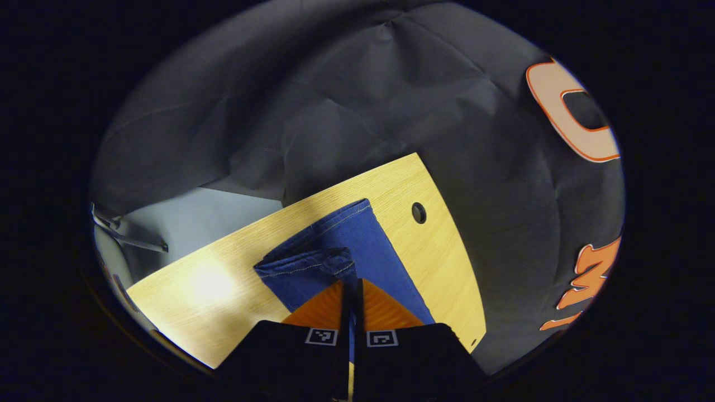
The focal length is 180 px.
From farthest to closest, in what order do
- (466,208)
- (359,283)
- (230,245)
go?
1. (466,208)
2. (230,245)
3. (359,283)

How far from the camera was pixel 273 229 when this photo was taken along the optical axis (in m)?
0.233

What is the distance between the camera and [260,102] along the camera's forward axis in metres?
0.412

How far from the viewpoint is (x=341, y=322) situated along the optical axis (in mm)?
76

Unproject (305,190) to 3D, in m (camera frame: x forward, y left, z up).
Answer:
(0.823, 0.245, 0.077)

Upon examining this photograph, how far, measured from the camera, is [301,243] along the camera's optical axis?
0.802 feet

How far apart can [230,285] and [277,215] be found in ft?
0.443

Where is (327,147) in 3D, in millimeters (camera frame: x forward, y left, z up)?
(612, 108, 239)

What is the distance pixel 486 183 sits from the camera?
428 millimetres

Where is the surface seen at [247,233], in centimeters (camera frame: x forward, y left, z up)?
(20.8, 15.0, -4.3)

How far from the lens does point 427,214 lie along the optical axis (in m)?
0.482

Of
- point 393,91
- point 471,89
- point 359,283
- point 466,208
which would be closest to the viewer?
point 359,283

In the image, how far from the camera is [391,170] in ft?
1.452

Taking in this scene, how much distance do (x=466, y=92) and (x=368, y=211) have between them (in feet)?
1.409

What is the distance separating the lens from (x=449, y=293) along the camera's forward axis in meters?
0.447

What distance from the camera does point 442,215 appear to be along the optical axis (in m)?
0.540

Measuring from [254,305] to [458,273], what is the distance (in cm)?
60.2

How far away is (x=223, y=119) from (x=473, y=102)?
2.356 feet

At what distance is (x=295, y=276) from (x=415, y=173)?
1.472 ft

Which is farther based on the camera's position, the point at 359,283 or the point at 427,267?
the point at 427,267

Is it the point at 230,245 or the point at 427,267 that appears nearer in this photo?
the point at 230,245

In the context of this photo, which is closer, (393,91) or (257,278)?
(257,278)

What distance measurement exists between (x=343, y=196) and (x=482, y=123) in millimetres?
435
